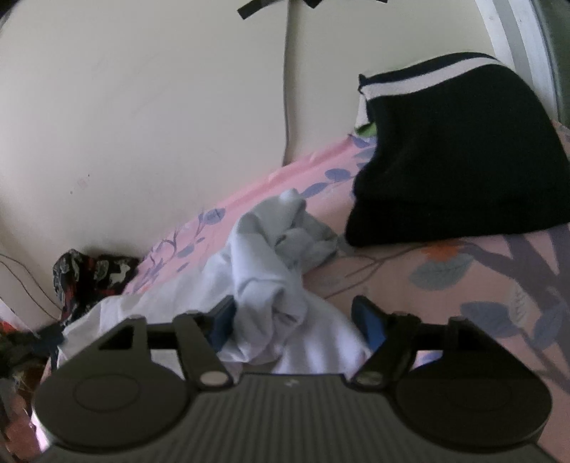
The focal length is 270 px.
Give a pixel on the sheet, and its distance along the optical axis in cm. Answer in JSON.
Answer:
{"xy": [445, 285], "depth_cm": 13.6}

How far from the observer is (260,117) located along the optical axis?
342 millimetres

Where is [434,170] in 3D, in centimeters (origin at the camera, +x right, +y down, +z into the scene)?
(10.3, -5.0, 16.9)

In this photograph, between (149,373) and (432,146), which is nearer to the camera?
(149,373)

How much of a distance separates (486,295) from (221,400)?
0.139m

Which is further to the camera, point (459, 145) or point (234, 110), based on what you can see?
point (234, 110)

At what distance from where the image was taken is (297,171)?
1.234 ft

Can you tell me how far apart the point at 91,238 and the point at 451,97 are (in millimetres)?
672

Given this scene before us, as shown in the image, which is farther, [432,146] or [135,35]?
[135,35]

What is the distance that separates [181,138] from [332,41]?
25.8cm

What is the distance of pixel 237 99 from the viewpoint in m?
0.325

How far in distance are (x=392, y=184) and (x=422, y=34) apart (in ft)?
0.898

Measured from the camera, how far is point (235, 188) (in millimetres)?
411

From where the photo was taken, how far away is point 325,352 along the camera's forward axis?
125 millimetres

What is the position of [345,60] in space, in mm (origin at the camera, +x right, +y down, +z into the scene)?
(69, -237, 290)

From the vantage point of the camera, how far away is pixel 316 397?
0.165ft

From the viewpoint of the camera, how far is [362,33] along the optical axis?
0.264m

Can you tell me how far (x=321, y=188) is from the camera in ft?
1.050
